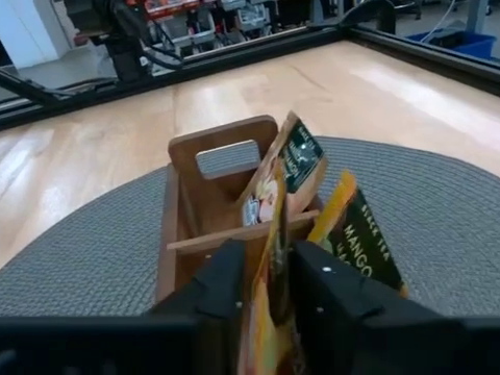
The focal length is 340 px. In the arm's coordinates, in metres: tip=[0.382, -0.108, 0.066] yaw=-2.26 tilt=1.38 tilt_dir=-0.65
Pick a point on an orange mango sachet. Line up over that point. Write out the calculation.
Orange mango sachet: at (364, 245)
Spot straight below the gripper: (293, 373)
Offset right in the picture ~ 0.033 m
Offset up in the picture ~ 0.006 m
Picture right, in the arm's axes = (cos(yaw), sin(yaw)) = (cos(-2.26), sin(-2.26)) = (-0.636, -0.772)
Picture up, in the arm's axes = (-sin(yaw), cos(yaw)) = (0.772, -0.636)
Move = offset right * picture right + offset up * picture up = 0.033 * (-0.636, -0.772) + 0.006 * (0.772, -0.636) = (-0.016, -0.029) m
Target = tip + move = (0.382, -0.108) + (-0.016, -0.029) = (0.366, -0.137) m
Length of the move = sqrt((-0.016)**2 + (-0.029)**2) = 0.033 m
Already lined up (within 0.02 m)? 0.033 >= 0.02, so no
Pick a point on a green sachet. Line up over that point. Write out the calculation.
Green sachet: at (296, 156)
Spot straight below the gripper: (293, 373)
Offset right in the picture ~ 0.019 m
Offset up in the picture ~ 0.068 m
Picture right, in the arm's axes = (cos(yaw), sin(yaw)) = (cos(-2.26), sin(-2.26)) = (-0.636, -0.772)
Picture up, in the arm's axes = (-sin(yaw), cos(yaw)) = (0.772, -0.636)
Move = offset right * picture right + offset up * picture up = 0.019 * (-0.636, -0.772) + 0.068 * (0.772, -0.636) = (0.040, -0.058) m
Target = tip + move = (0.382, -0.108) + (0.040, -0.058) = (0.422, -0.166) m
Length of the move = sqrt(0.040**2 + (-0.058)**2) = 0.070 m
Already lined up (within 0.02 m)? 0.070 >= 0.02, so no
